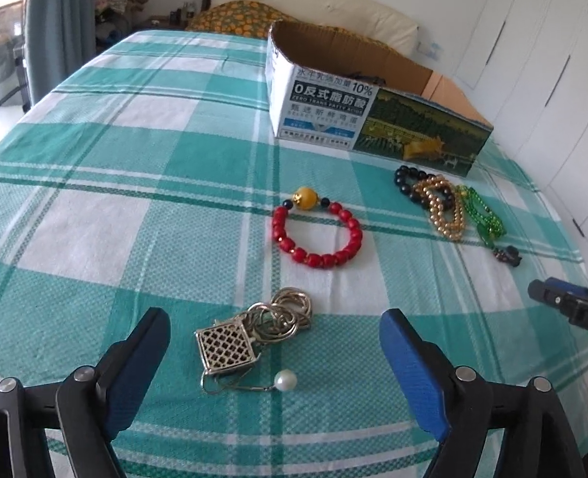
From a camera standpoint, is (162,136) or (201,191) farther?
(162,136)

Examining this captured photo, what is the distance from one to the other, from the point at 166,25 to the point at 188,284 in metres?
2.419

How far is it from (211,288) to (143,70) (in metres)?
0.364

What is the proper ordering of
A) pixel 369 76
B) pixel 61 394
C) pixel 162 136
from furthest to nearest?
pixel 369 76
pixel 162 136
pixel 61 394

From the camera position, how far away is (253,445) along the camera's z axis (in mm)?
116

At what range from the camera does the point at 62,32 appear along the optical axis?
924mm

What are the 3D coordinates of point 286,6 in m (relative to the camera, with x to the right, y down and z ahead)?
(-0.021, -1.690, 1.706)

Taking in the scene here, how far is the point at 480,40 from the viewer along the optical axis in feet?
6.337

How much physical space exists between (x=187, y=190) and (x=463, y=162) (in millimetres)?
338

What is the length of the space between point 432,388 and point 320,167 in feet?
0.773

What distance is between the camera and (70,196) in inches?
6.87

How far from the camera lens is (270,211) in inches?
8.69

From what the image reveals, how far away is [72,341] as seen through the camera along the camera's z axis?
0.118 metres

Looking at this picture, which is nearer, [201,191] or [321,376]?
[321,376]

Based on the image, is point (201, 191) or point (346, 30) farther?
point (346, 30)

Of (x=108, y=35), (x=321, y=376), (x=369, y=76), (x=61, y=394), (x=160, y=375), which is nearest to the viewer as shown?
(x=61, y=394)

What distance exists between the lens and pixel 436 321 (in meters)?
0.195

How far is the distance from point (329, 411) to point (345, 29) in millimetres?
2405

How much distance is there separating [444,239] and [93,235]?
28.9cm

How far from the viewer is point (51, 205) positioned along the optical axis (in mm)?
164

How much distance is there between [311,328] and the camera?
16.7 centimetres

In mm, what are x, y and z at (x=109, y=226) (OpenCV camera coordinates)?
(-121, -8, 171)

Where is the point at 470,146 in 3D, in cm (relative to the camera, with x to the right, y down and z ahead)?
(22.8, -11.6, 32.3)
